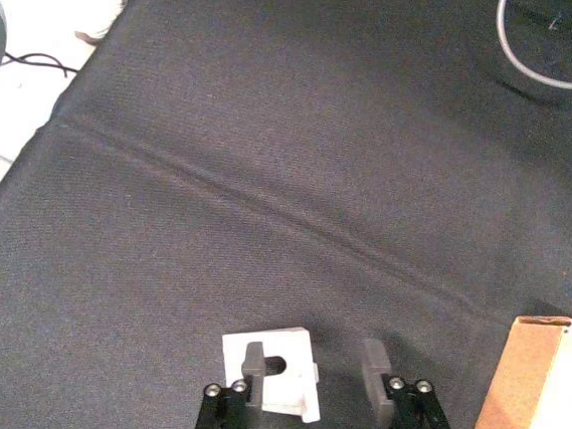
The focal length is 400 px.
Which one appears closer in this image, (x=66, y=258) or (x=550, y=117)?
(x=66, y=258)

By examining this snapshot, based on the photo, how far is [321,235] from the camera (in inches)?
8.18

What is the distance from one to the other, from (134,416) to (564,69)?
0.995ft

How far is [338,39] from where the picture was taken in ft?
0.76

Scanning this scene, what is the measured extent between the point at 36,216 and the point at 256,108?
0.425 ft

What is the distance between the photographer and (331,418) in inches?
7.52

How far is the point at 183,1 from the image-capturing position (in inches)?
9.11

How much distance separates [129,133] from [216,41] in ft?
0.24

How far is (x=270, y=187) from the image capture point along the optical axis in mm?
212

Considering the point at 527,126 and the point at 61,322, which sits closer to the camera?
the point at 61,322

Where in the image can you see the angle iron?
(283,371)

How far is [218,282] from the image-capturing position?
0.660 ft

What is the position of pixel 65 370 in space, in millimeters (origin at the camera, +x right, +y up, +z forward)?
(-107, -76, 190)

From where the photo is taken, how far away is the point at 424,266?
207mm

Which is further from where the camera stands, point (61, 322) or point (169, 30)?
point (169, 30)

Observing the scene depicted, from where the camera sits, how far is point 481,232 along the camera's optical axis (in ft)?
0.70

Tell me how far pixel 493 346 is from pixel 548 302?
0.04 m

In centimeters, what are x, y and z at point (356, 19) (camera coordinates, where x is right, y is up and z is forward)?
(4.2, 11.5, 23.3)
